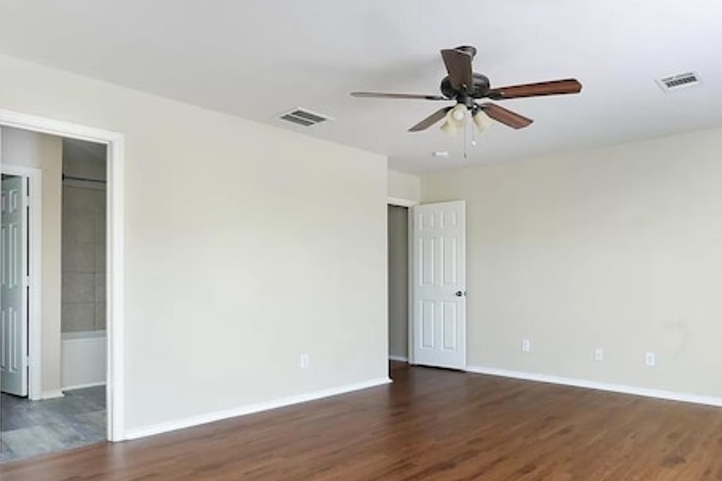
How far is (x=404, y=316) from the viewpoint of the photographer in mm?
7208

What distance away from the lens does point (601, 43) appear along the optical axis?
2.96m

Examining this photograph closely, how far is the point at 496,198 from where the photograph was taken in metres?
6.16

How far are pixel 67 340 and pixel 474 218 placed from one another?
4.68 metres

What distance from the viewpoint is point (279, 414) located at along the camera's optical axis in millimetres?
4512

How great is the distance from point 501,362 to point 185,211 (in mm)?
3818

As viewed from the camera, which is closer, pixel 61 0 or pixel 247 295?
pixel 61 0

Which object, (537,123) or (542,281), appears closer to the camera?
(537,123)

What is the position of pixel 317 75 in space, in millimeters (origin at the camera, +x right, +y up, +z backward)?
(-270, 1090, -3632)

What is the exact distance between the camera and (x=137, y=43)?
3.31 metres

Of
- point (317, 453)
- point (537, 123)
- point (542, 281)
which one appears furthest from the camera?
point (542, 281)

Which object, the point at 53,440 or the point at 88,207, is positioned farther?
the point at 88,207

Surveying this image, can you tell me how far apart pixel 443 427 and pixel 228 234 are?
239 centimetres

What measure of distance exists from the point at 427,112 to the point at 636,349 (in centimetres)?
311

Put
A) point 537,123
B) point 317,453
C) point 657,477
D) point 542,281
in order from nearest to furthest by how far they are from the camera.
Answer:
point 657,477 → point 317,453 → point 537,123 → point 542,281

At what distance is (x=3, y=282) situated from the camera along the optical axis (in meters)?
5.61

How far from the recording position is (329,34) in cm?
302

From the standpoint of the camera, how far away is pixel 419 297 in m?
6.78

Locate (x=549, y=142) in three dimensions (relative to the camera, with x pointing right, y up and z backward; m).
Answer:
(1.88, 0.97, -5.12)

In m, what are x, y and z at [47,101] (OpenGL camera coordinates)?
(-2.03, 0.90, -3.75)

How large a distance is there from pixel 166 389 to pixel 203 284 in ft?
2.82

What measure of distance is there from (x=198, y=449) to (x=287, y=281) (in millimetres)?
1776

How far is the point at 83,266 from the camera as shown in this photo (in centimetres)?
629
